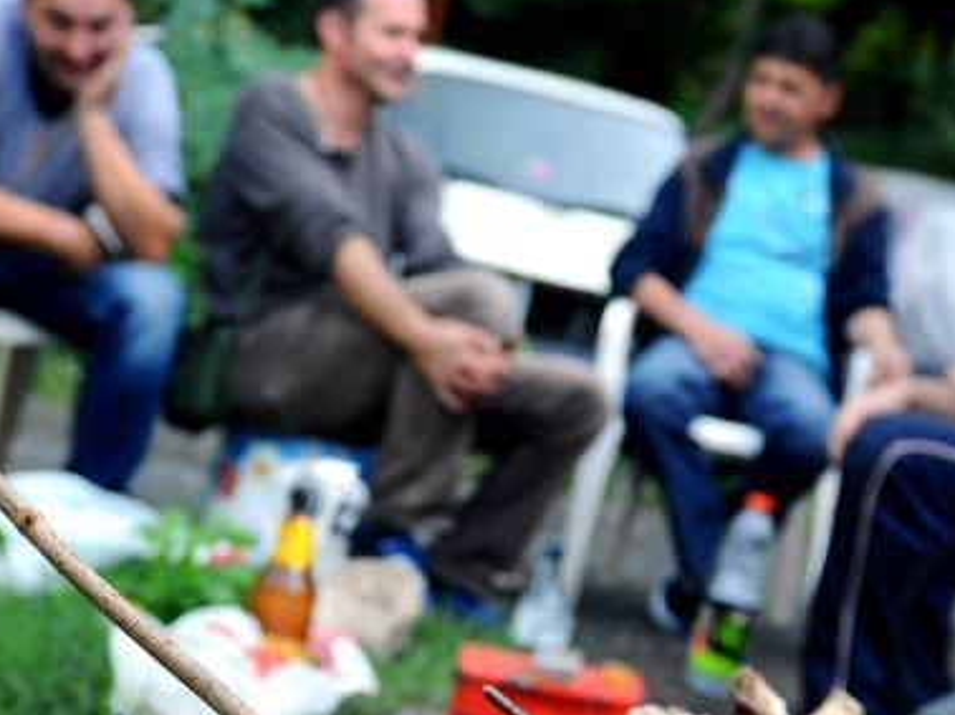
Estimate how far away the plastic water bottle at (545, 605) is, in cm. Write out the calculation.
Endpoints: (557, 533), (538, 659)
True span ≈ 38.8 cm
Span in pixels = √((557 − 538)² + (659 − 533)²) = 127 px
Focal length ≈ 1950 px
Distance from the camera = focal length × true span / span in pixels = 1950 × 38.8 / 127 = 595.7 cm
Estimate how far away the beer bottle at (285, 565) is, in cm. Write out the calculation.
Endpoints: (294, 490), (293, 658)
True span ≈ 38.9 cm
Span in pixels = √((294 − 293)² + (658 − 490)²) = 168 px
Distance from the camera = focal length × true span / span in pixels = 1950 × 38.9 / 168 = 451.5 cm
